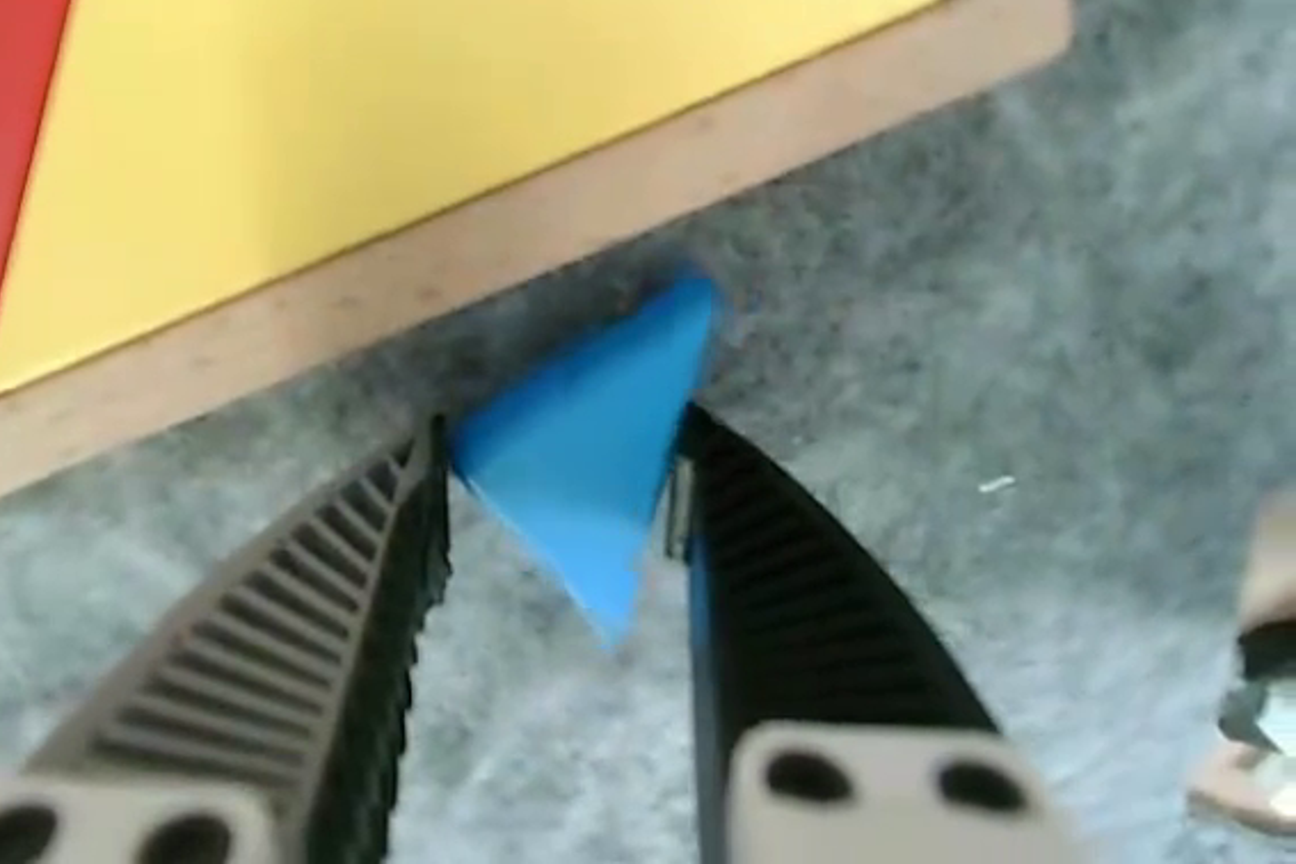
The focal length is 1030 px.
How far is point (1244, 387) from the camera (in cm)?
14.2
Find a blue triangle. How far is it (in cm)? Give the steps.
Position in the image: (584, 419)
Opposite edges: (480, 409), (669, 462)
Size in the image = sqrt((669 - 480)^2 + (462 - 409)^2) = 196 px
True size: about 2.2 cm
Distance from the camera = focal length * true size / size in the image = 1030 * 2.2 / 196 = 11.6 cm
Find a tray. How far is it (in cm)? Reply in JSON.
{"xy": [522, 259], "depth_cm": 10.7}
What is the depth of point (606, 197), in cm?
10.6
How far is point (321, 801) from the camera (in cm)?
7.6
